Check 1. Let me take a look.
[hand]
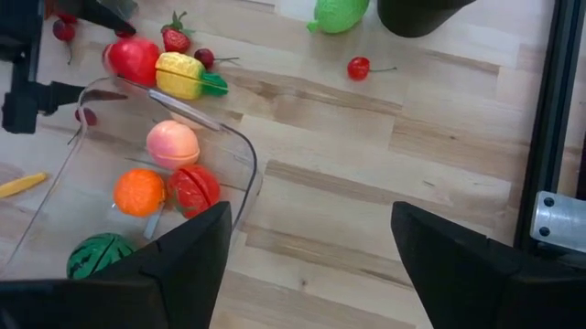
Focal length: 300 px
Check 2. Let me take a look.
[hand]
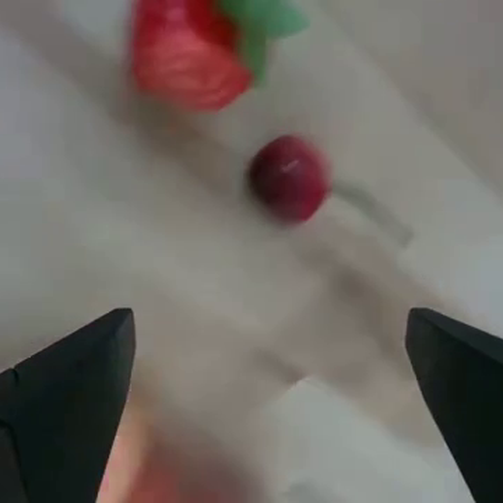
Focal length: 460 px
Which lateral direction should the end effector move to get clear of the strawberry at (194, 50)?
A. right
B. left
A. right
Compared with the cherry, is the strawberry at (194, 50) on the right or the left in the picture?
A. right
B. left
B. left
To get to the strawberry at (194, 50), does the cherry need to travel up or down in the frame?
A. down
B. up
B. up
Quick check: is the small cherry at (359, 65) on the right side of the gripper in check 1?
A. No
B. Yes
B. Yes
